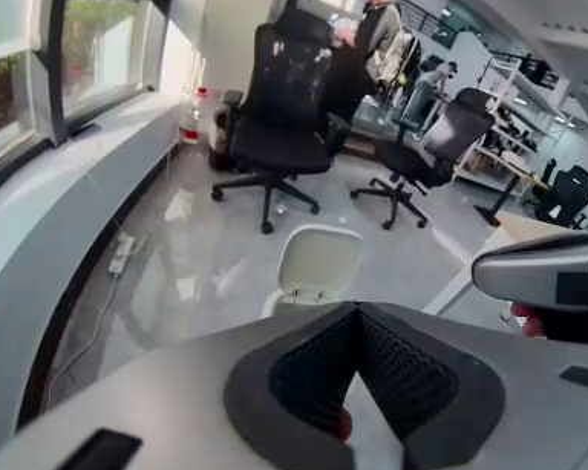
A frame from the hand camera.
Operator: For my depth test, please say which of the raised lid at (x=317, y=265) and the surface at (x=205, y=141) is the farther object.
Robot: the surface at (x=205, y=141)
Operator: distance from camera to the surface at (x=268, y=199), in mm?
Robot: 1325 millimetres
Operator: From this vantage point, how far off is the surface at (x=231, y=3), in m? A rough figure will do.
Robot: 1.00 metres
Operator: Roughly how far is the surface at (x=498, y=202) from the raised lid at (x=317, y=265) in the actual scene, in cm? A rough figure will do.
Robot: 286 centimetres
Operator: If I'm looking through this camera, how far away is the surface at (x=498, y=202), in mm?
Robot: 2088 millimetres
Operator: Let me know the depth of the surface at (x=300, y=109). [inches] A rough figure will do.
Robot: 49 inches
